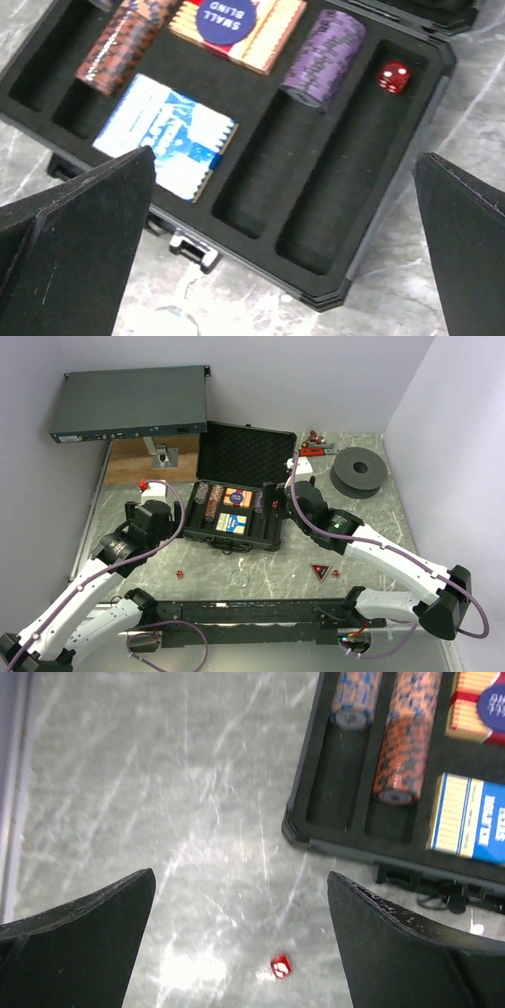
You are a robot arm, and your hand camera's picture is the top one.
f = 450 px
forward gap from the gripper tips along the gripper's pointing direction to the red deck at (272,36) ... 17.7 cm
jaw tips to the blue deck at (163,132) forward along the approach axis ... 11.3 cm
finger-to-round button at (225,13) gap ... 22.4 cm
